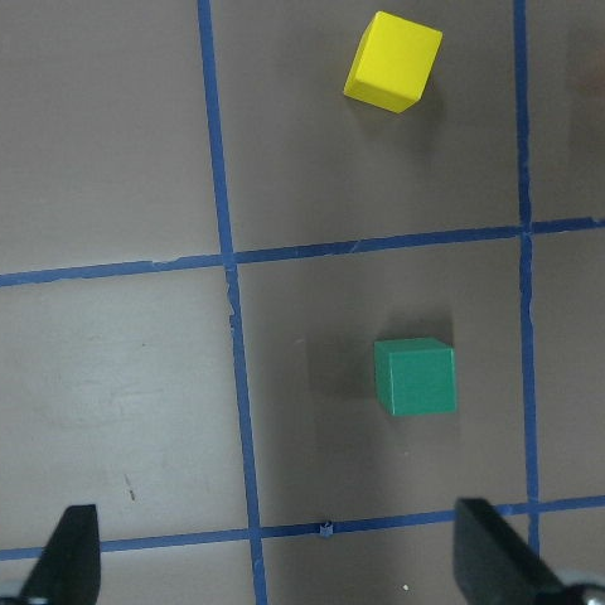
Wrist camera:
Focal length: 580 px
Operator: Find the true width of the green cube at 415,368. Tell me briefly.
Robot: The span of the green cube at 415,368 from edge to edge is 6.0 centimetres.
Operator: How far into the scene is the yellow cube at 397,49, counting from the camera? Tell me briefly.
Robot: The camera sees the yellow cube at 397,49 at a depth of 40.9 centimetres.
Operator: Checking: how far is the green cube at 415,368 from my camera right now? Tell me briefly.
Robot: The green cube at 415,368 has a depth from the camera of 43.6 centimetres.
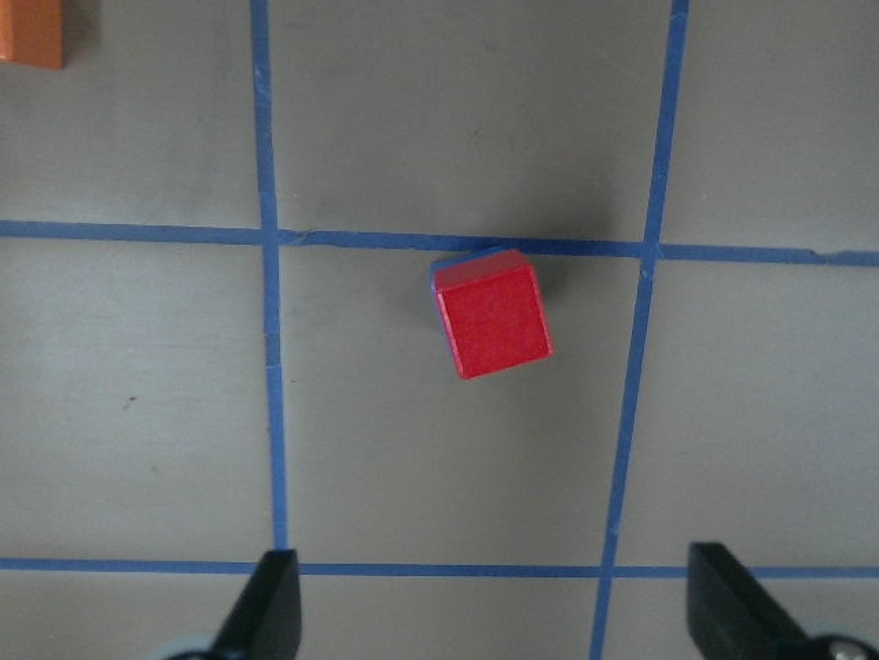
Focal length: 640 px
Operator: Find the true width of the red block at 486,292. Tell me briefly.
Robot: The span of the red block at 486,292 from edge to edge is 4.9 centimetres.
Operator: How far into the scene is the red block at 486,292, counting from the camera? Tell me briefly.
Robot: The camera sees the red block at 486,292 at a depth of 31.4 centimetres.
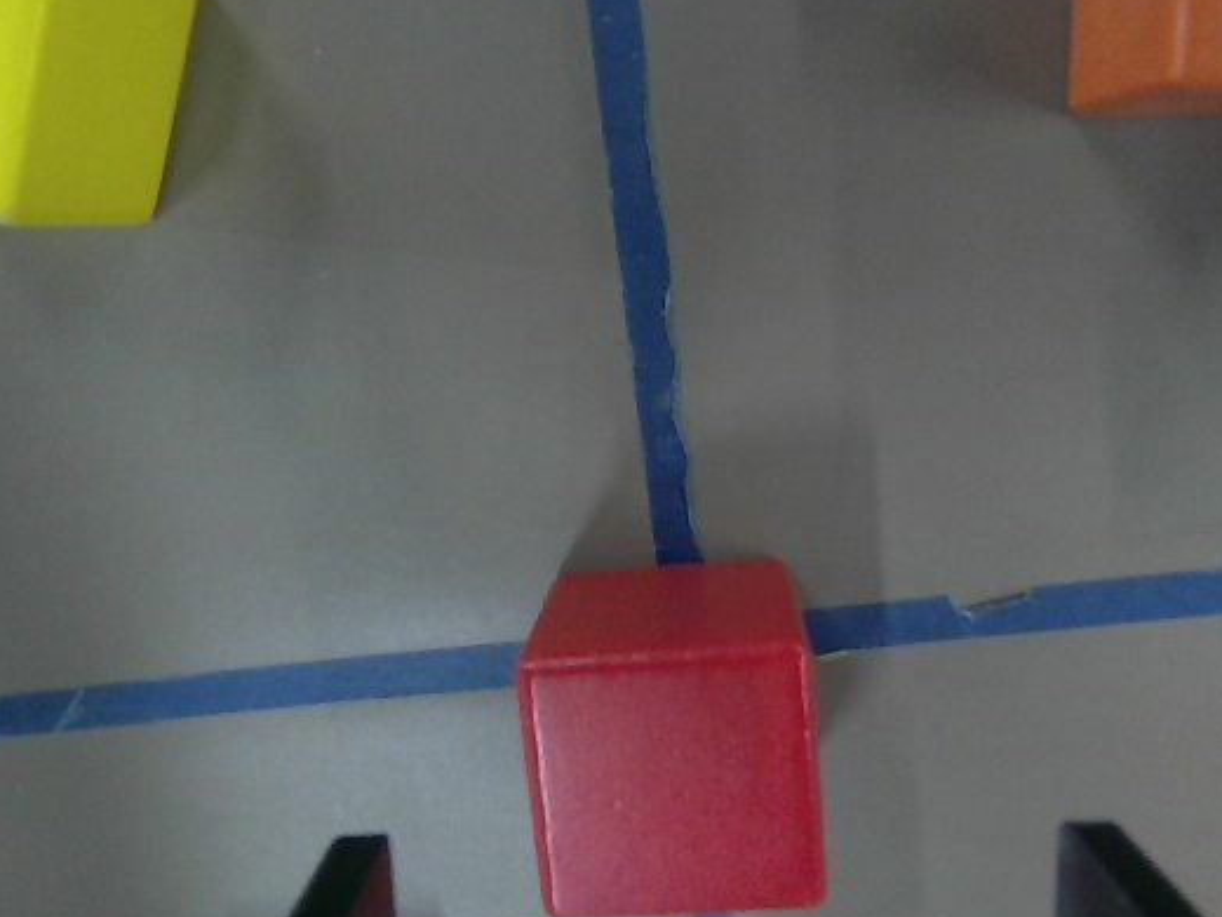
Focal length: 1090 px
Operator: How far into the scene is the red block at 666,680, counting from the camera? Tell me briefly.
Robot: The camera sees the red block at 666,680 at a depth of 18.0 centimetres.
